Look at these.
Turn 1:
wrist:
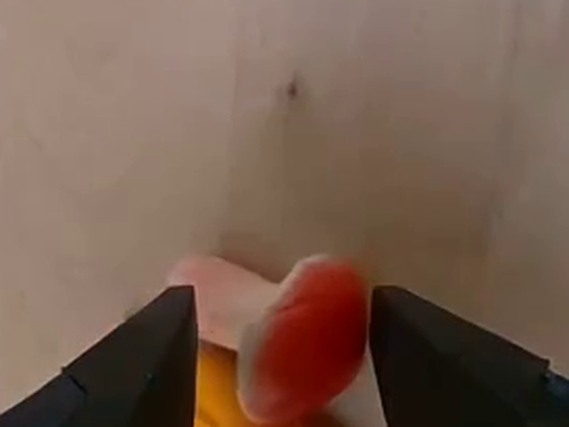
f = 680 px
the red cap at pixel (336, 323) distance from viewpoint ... 11.0 cm
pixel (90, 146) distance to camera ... 12.5 cm
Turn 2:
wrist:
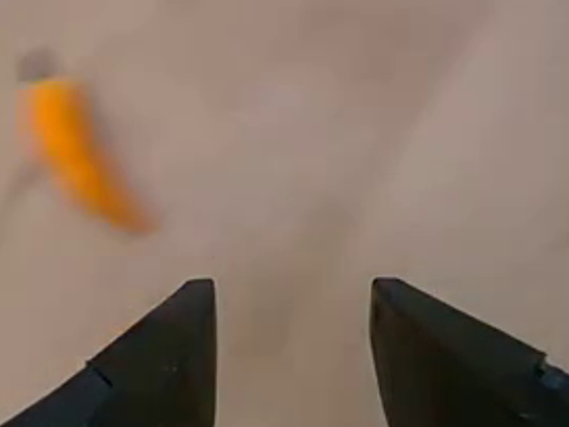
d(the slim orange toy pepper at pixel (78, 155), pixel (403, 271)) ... 10.0 cm
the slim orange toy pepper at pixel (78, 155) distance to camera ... 19.3 cm
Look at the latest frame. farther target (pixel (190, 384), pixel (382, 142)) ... Pixel (382, 142)
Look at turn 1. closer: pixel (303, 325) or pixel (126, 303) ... Pixel (303, 325)
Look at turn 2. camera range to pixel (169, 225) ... 19.8 cm
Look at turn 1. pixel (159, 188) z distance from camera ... 12.5 cm
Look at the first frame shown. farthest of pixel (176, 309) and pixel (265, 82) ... Pixel (265, 82)
